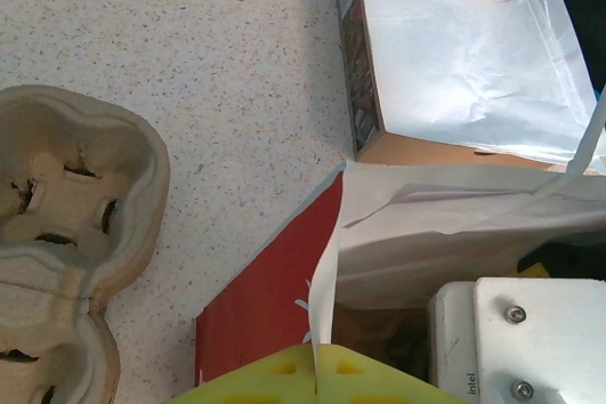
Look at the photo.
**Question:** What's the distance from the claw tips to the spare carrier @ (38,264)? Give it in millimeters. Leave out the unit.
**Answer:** 179

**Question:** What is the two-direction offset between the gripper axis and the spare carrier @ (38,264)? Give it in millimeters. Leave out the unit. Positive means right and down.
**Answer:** -135, 49

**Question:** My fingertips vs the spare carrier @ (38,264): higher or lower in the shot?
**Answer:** lower

